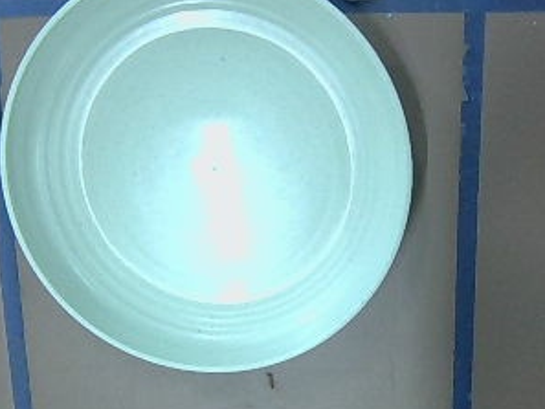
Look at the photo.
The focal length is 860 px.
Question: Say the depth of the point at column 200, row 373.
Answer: approximately 458 millimeters

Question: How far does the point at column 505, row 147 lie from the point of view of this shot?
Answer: approximately 413 millimeters

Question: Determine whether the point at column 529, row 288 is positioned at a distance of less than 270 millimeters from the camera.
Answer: no

